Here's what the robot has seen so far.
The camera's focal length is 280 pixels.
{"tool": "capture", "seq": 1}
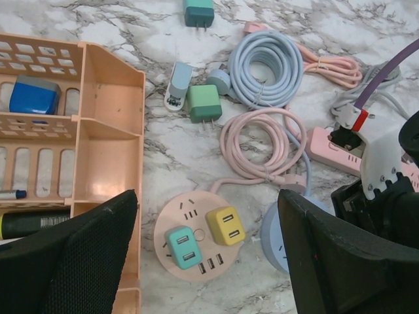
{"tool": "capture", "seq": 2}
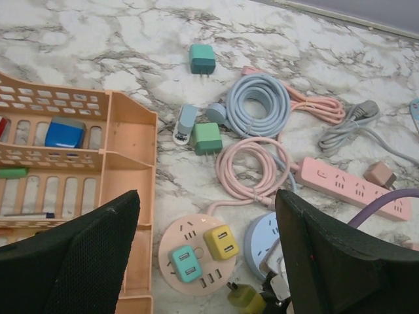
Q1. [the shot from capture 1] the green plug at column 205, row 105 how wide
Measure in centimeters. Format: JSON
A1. {"estimate_cm": 4.4}

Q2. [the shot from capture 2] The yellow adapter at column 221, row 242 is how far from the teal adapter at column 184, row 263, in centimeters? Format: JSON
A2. {"estimate_cm": 5.1}

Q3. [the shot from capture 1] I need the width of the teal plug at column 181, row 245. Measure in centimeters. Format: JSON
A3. {"estimate_cm": 2.8}

